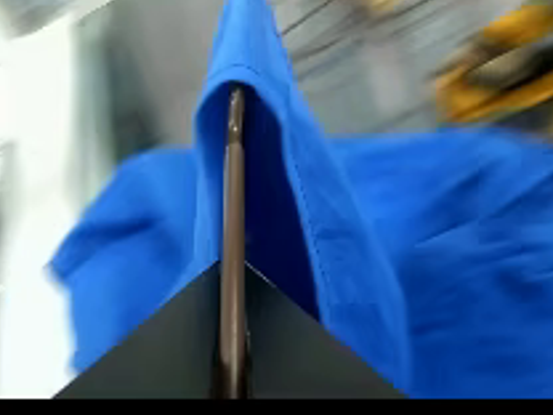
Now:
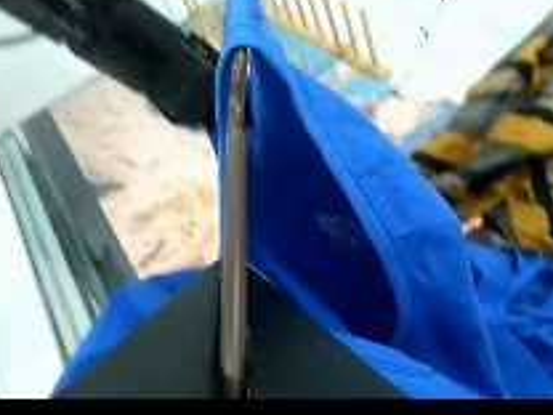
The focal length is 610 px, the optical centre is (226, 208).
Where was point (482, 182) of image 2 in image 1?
[536, 66]
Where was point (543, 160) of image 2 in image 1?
out of view
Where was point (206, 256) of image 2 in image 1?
hidden
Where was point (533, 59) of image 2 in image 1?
out of view
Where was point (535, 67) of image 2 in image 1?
out of view
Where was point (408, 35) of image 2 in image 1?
out of view
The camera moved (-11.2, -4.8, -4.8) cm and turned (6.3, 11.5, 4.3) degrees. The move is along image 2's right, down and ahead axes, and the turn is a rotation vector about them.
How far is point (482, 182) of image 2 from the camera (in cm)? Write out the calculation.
Same point in image 1: (536, 66)
Lens distortion: small
With the camera's turn undone = (536, 66) rotated by (-6.3, -11.5, -4.3) degrees = (382, 127)
Parallax in x = 382 − 482 = -100 px
Pixels from centre = 382 − 226 = 156 px
Depth = (focal length × move right − pixels from centre × move ahead) / parallax = (610 × (-11.2) − 156 × (-4.8)) / (-100) = (-6832 − (-748.8)) / (-100) = -6083.2 / (-100) = 60.8 cm
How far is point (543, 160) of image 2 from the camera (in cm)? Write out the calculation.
Same point in image 1: out of view, so can't triangulate
Depth ≈ 58.2 cm
